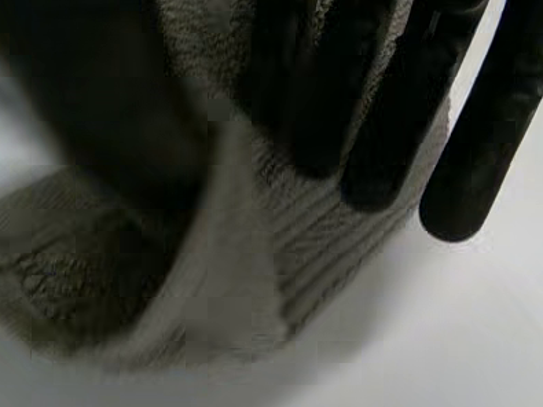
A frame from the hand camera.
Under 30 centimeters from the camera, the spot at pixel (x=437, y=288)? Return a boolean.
True

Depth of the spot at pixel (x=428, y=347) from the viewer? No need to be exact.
Maybe 17 centimeters.

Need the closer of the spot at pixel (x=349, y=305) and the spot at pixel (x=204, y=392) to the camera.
The spot at pixel (x=204, y=392), it seems.

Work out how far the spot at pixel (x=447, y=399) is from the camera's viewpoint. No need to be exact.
Around 16 centimeters.

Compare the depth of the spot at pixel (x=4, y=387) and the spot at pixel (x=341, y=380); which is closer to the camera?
the spot at pixel (x=4, y=387)

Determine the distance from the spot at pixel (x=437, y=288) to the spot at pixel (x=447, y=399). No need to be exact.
4 centimeters or so.

